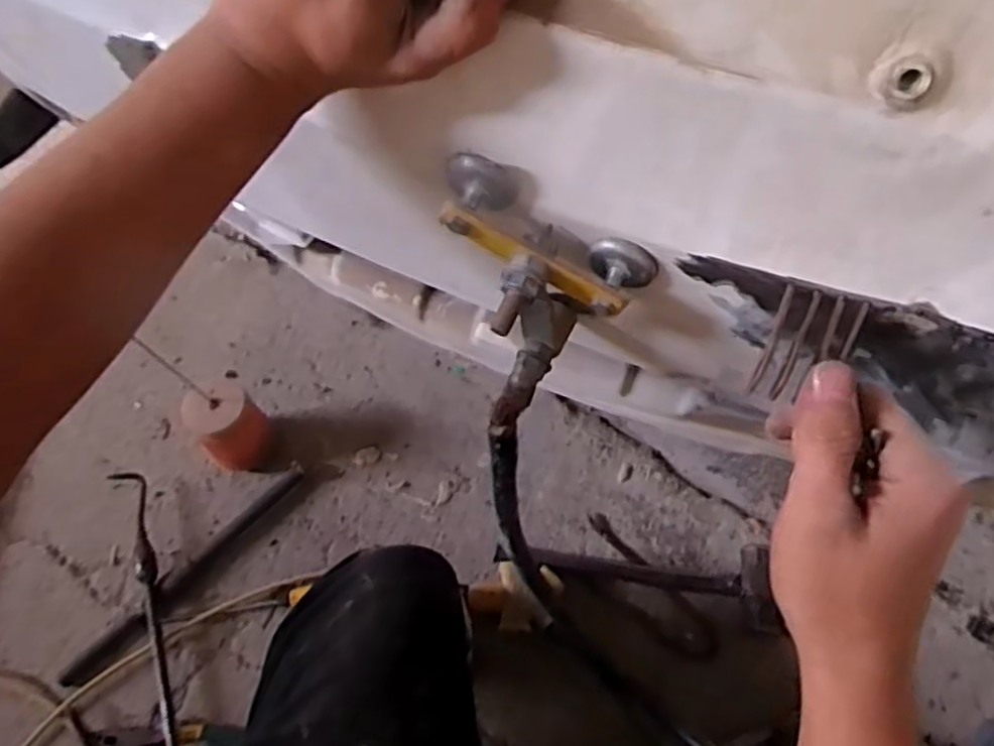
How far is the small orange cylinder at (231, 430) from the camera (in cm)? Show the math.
Edge pixels: (189, 390), (255, 469)
True span ≈ 13.8 cm
Span in the image = √((255 − 189)² + (469 − 390)²) = 103 px
Focal length ≈ 730 px
Distance = focal length × true span / span in the image = 730 × 13.8 / 103 = 97.8 cm
